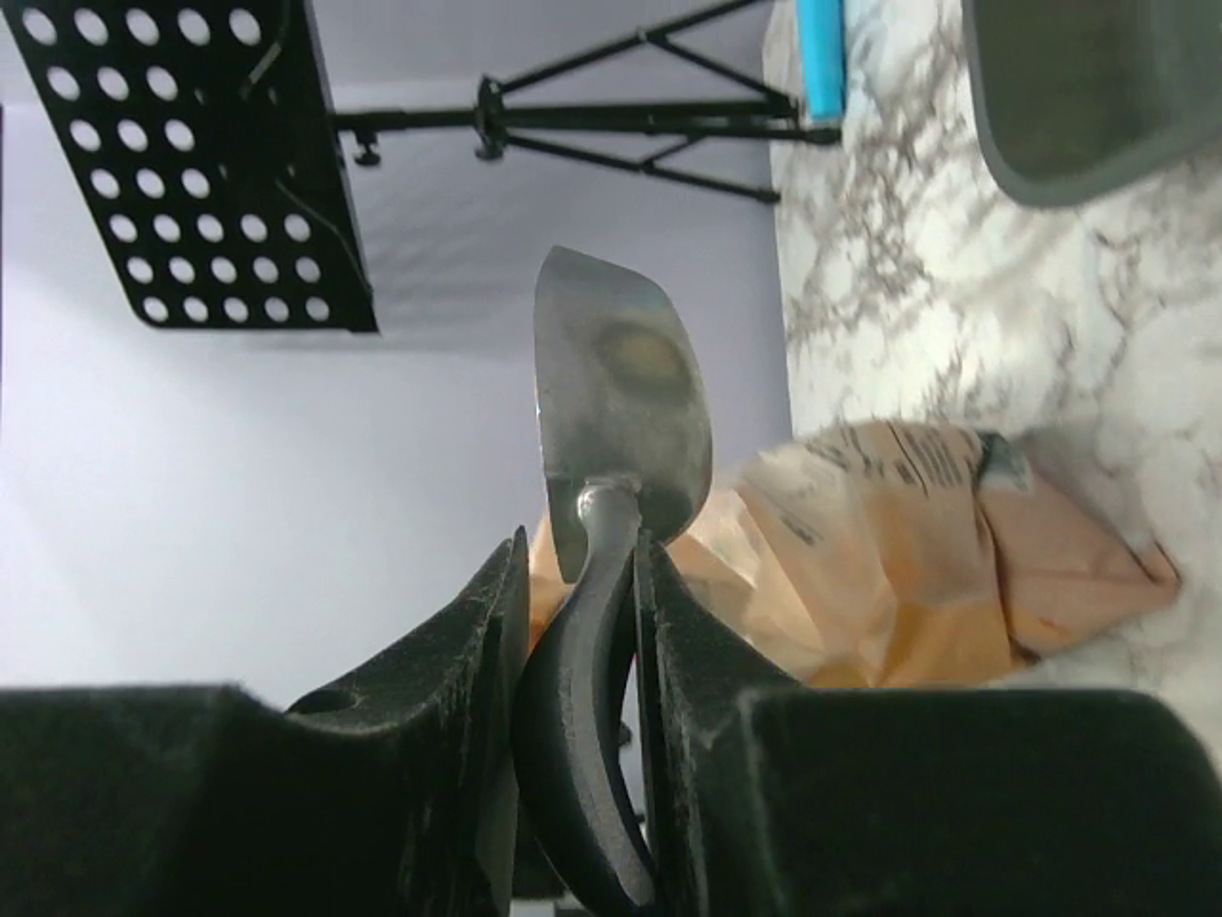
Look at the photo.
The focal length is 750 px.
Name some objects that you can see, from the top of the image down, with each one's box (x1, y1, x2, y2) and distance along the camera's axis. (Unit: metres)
- blue object: [796, 0, 846, 122]; 0.591 m
- black music stand: [0, 0, 840, 332]; 0.680 m
- gray plastic bin: [964, 0, 1222, 206]; 0.264 m
- orange plastic bag: [531, 422, 1178, 688]; 0.292 m

